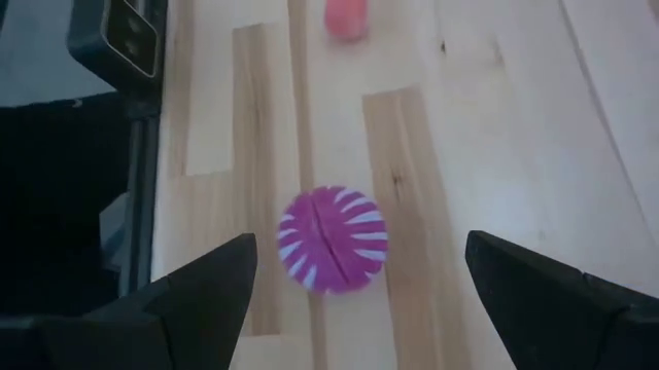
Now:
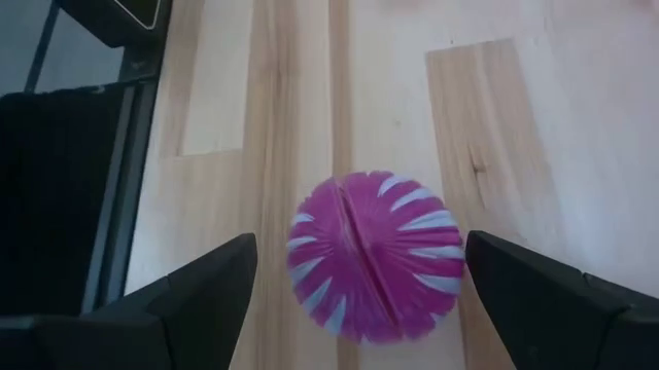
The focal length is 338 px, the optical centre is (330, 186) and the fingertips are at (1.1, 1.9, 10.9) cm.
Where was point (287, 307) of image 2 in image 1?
[276, 275]
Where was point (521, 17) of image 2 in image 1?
[425, 71]
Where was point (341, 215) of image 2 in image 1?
[312, 216]
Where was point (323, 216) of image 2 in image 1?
[300, 216]
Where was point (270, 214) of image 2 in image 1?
[257, 215]
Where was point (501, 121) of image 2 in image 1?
[412, 146]
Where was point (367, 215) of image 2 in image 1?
[326, 215]
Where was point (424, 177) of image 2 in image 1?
[362, 185]
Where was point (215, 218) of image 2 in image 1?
[215, 221]
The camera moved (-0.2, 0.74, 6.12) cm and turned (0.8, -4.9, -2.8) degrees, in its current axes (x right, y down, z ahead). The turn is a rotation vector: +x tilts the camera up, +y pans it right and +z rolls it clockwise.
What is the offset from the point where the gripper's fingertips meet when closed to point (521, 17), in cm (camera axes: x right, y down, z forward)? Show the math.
In image 1: (425, 71)
Lens distortion: small
With the camera's turn undone = (425, 71) rotated by (-0.8, 4.9, 2.8) degrees = (462, 79)
Parallax in y = 79 - 17 = 62 px
Pixels from centre = 79 - 186 = -107 px
Depth = (focal length × move down - pixels from centre × move ahead) / parallax = (338 × 0.74 - (-107) × 6.12) / 62 = (250.12 - (-654.84)) / 62 = 904.96 / 62 = 14.6 cm
Right of the camera ≈ 8.4 cm
Down from the camera ≈ -7.4 cm
Offset = (right, down, depth) - fingertips = (8.4, -7.4, 14.6) - (1.1, 1.9, 10.9) = (7.3, -9.3, 3.7) cm
Between the fingers? no
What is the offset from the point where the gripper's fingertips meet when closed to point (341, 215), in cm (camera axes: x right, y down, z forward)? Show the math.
In image 1: (312, 216)
Lens distortion: small
With the camera's turn undone = (312, 216) rotated by (-0.8, 4.9, 2.8) degrees = (339, 221)
Parallax in y = 221 - 215 = 6 px, too small to triangulate
Estimated depth ≈ 9.4 cm
Right of the camera = (x - centre x) × depth / focal length = (341 - 330) × 9.4 / 338 = 0.3 cm
Down from the camera = (y - centre y) × depth / focal length = (215 - 186) × 9.4 / 338 = 0.8 cm
Offset = (right, down, depth) - fingertips = (0.3, 0.8, 9.4) - (1.1, 1.9, 10.9) = (-0.8, -1.1, -1.5) cm
Between the fingers? maybe
